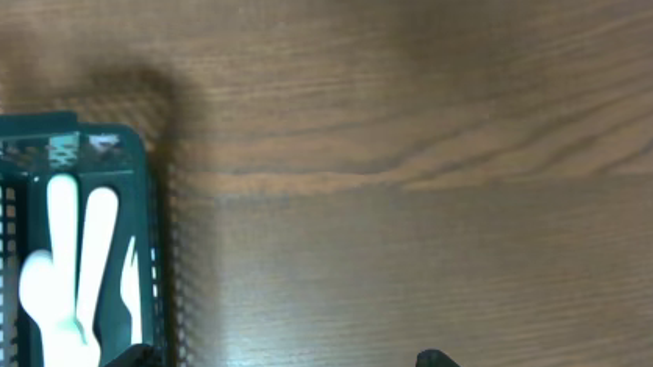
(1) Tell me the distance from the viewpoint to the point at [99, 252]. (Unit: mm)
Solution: It's 351 millimeters away.
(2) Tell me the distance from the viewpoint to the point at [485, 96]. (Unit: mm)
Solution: It's 395 millimeters away.
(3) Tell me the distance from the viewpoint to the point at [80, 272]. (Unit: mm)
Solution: It's 348 millimeters away.
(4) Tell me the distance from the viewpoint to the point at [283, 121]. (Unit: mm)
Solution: It's 385 millimeters away.
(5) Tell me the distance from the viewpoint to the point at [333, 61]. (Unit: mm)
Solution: It's 392 millimeters away.
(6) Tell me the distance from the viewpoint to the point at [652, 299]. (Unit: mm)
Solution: It's 384 millimeters away.
